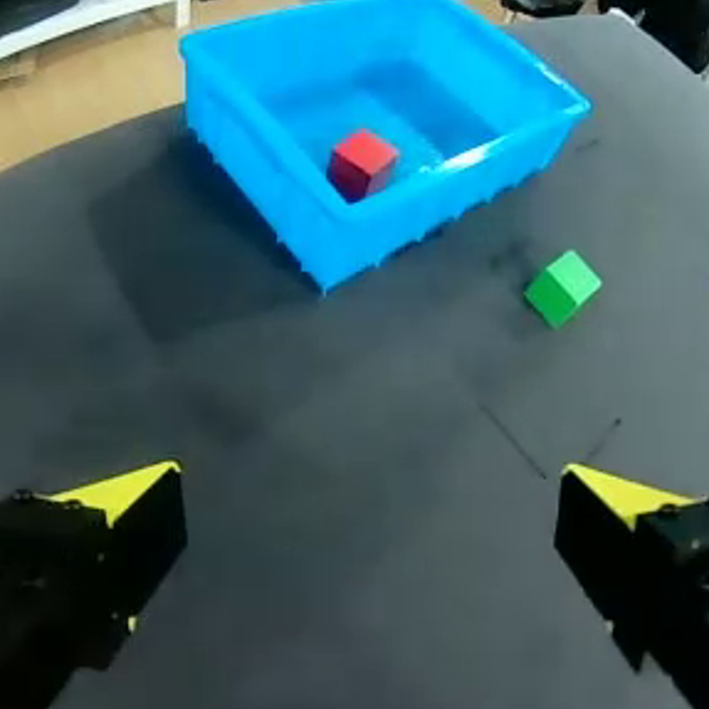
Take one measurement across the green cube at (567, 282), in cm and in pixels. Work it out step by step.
Real size ≈ 4.4 cm
Endpoints: (536, 314), (587, 263)
Apparent size = √((587 - 536)² + (314 - 263)²) = 72 px
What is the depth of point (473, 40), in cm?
36.8
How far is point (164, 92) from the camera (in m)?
1.373
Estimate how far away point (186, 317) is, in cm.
25.5
